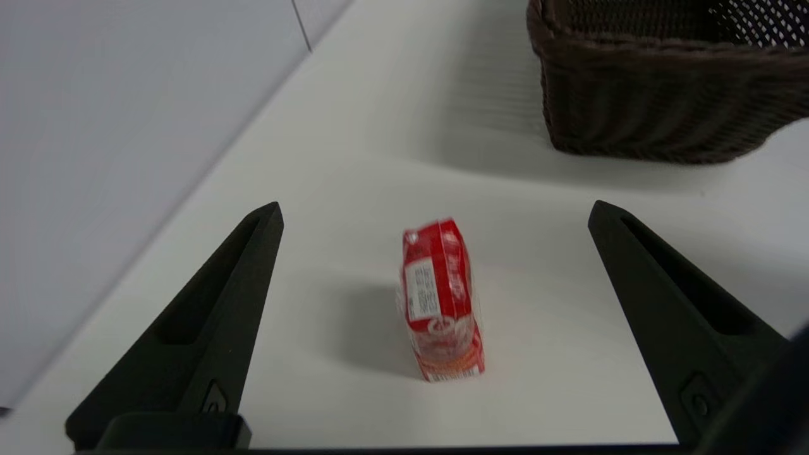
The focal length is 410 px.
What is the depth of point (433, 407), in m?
0.23
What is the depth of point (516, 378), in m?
0.23
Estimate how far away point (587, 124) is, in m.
0.27
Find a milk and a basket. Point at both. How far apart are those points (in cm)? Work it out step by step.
Milk: pixel (440, 297), depth ≈ 16.9 cm
Basket: pixel (657, 119), depth ≈ 25.4 cm
Difference in the image plane ≈ 17.3 cm
Depth difference = 25.4 - 16.9 = 8.5 cm
Distance = sqrt(difference in the image plane^2 + depth difference^2) = sqrt(17.3^2 + 8.5^2) = 19.3 cm
